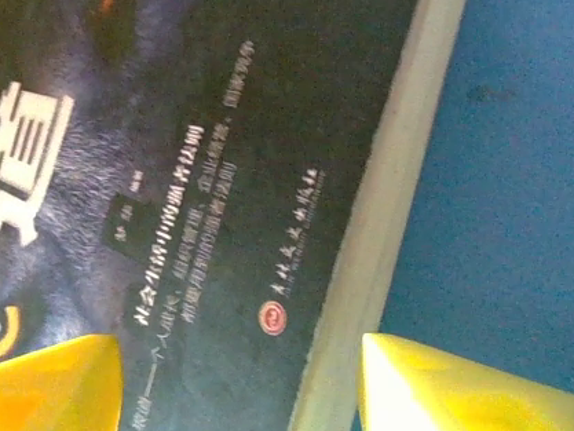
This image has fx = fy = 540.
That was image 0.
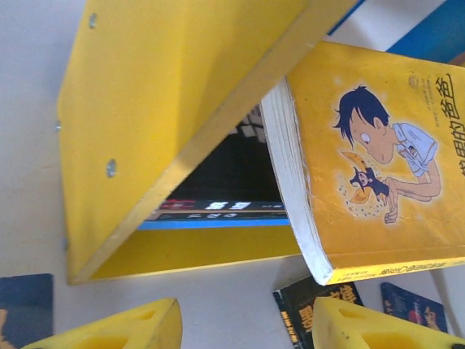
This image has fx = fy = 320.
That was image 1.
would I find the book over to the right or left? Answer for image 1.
right

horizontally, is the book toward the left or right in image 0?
left

